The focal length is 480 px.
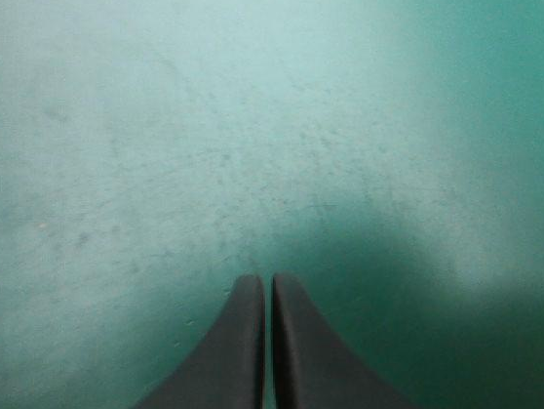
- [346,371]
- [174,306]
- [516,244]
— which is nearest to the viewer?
[346,371]

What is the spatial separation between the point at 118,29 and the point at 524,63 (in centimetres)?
40.3

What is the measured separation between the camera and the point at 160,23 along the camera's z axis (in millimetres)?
370

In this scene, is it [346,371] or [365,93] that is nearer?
[346,371]

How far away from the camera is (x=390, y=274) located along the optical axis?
37.3 cm

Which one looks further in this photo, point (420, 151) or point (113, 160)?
point (420, 151)

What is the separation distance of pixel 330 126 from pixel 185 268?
7.02 inches

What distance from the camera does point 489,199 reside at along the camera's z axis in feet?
1.452

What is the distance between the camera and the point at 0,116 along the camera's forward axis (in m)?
0.292

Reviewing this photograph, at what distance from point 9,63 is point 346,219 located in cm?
25.8

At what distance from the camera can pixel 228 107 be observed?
0.368 m

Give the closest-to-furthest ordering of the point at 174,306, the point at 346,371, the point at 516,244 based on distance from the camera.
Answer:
the point at 346,371
the point at 174,306
the point at 516,244

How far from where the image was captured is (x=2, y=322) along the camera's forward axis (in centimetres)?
25.4

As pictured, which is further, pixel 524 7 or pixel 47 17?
pixel 524 7

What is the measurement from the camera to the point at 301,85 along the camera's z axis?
0.409 meters

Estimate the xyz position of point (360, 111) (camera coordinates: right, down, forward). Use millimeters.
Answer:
(78, -82, 425)

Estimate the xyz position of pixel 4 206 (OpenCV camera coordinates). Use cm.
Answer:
(-15.2, 0.1, 27.5)

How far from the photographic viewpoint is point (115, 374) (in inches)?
10.59

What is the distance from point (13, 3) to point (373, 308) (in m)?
0.330

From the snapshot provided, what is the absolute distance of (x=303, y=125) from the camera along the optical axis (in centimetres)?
39.4

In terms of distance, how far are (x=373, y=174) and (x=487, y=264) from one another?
12.2 cm

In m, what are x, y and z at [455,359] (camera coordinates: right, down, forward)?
(0.136, 0.115, 0.369)

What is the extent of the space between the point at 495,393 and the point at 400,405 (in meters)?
0.355
